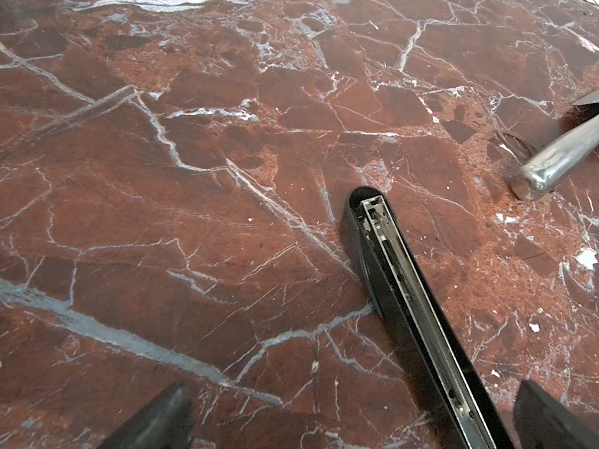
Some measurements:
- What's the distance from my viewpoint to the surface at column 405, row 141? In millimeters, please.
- It's roughly 238mm from the lens.
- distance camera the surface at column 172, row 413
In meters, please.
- 0.093m or so.
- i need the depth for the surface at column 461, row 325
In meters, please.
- Around 0.182m.
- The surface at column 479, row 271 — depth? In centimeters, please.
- Depth: 19.8cm.
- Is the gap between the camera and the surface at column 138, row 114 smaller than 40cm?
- Yes.
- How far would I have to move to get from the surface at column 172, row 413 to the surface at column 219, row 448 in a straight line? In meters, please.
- It comes to 0.073m.
